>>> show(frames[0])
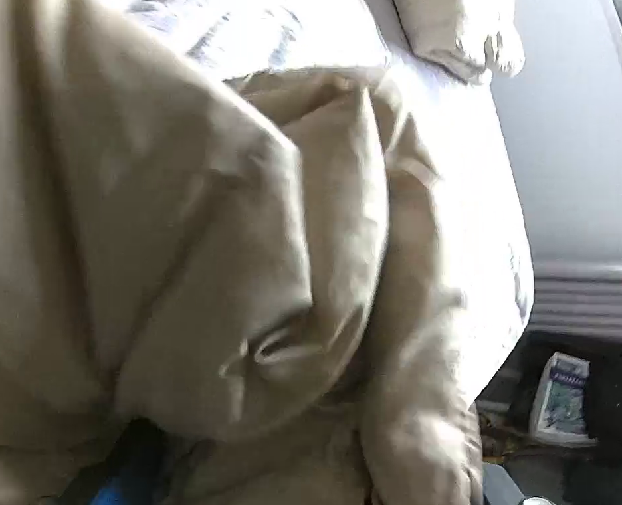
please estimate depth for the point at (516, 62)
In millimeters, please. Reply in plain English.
From the look of it, the point at (516, 62) is 476 mm from the camera.

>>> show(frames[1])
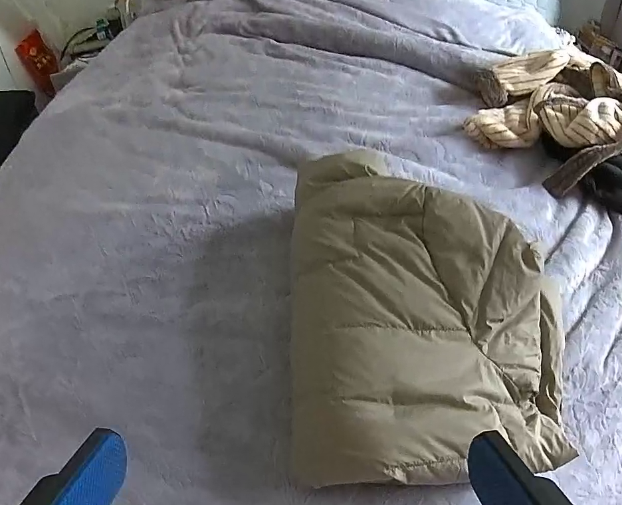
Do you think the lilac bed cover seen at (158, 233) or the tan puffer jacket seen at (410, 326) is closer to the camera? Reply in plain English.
Of the two, the lilac bed cover seen at (158, 233) and the tan puffer jacket seen at (410, 326), the one nearest the camera is the tan puffer jacket.

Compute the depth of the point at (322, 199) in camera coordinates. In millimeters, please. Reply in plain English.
From the viewpoint of this photo, the point at (322, 199) is 437 mm away.

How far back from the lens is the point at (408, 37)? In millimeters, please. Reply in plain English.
The point at (408, 37) is at a depth of 928 mm.

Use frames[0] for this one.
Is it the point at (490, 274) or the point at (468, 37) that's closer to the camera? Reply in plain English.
Between the point at (490, 274) and the point at (468, 37), the lens is nearest to the point at (468, 37).

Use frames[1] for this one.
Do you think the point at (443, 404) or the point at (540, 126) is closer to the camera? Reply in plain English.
Comparing the point at (443, 404) with the point at (540, 126), the nearer to the camera is the point at (443, 404).

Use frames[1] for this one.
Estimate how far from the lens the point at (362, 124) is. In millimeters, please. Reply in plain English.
From the lens, the point at (362, 124) is about 749 mm away.

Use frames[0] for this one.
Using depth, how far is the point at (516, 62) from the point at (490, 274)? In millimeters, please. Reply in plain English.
The point at (516, 62) and the point at (490, 274) sit about 306 mm from each other.

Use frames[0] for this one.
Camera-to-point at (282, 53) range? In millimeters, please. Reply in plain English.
Measured from the camera, the point at (282, 53) is 282 mm away.

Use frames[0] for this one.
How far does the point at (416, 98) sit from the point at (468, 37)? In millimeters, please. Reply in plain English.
The real-world distance between the point at (468, 37) and the point at (416, 98) is approximately 114 mm.

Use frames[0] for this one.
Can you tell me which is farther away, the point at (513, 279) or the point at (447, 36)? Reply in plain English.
Of the point at (513, 279) and the point at (447, 36), the one sitting further away is the point at (513, 279).

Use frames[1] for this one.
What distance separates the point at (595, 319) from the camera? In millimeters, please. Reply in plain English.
From where the picture was taken, the point at (595, 319) is about 467 mm away.

